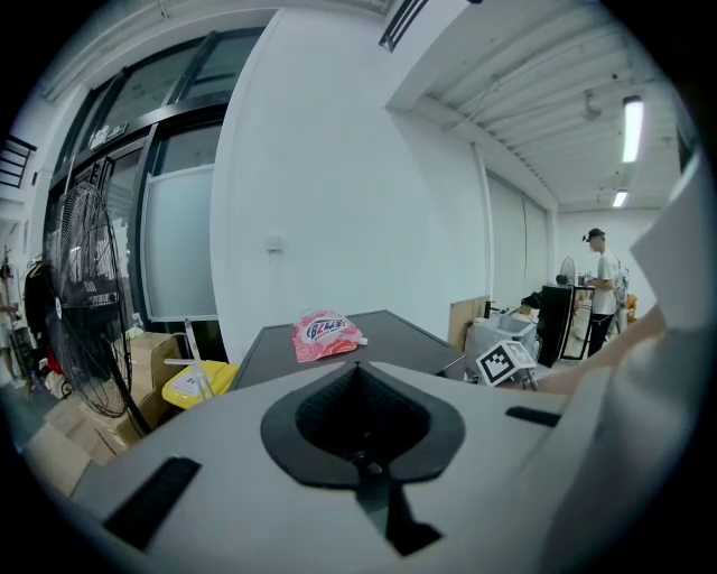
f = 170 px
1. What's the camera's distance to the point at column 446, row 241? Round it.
1.3 meters
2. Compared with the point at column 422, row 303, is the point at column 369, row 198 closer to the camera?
yes
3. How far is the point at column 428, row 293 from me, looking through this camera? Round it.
1.2 meters
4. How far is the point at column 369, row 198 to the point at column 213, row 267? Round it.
1.0 meters
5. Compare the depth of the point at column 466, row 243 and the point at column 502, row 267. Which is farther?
the point at column 502, row 267
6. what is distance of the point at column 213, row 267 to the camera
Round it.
0.8 meters
